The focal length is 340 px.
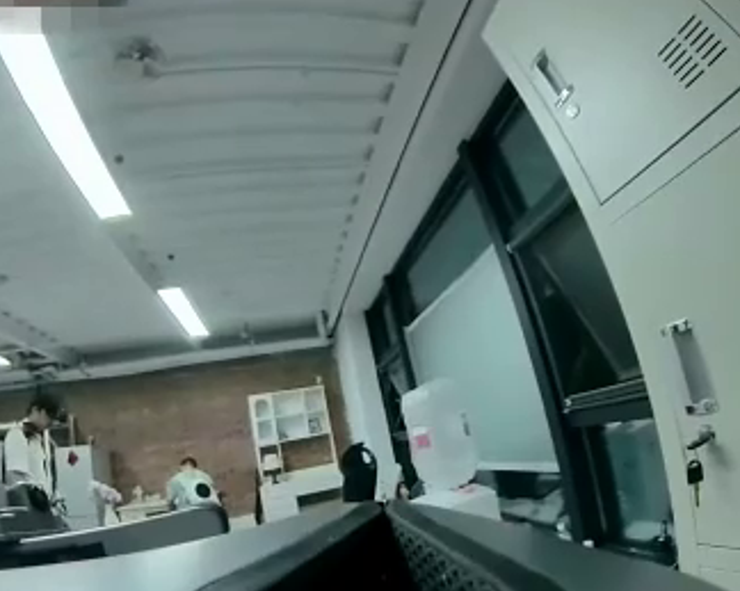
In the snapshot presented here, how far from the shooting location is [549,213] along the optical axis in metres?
1.31

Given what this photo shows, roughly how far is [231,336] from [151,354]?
1.10 m

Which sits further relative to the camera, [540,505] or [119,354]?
[119,354]

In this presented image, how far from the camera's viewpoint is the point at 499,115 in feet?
5.47

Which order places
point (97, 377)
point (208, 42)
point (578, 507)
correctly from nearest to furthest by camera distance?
point (578, 507), point (208, 42), point (97, 377)

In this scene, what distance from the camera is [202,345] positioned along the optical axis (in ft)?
14.18

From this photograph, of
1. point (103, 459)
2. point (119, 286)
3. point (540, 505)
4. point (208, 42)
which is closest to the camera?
point (208, 42)

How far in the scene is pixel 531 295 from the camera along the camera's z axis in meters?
1.48

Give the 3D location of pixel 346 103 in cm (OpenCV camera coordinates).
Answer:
(-14.2, -109.4, 186.2)

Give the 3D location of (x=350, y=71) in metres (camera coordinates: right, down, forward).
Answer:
(-0.109, -1.177, 1.674)

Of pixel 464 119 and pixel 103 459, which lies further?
pixel 103 459

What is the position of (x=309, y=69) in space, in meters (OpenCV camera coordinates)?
(-0.312, -1.154, 1.613)

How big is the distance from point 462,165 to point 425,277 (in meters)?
1.08

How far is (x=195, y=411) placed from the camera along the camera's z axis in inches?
162.75

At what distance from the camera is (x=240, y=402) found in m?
4.31

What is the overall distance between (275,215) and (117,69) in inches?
64.56

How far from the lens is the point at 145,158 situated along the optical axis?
5.958ft

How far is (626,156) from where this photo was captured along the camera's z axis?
13.95 inches

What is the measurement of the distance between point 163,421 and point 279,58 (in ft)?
14.30

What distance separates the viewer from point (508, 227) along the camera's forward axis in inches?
64.77

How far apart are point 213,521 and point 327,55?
1935 mm

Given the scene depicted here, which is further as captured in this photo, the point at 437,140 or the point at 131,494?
the point at 131,494

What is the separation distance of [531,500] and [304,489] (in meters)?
2.90
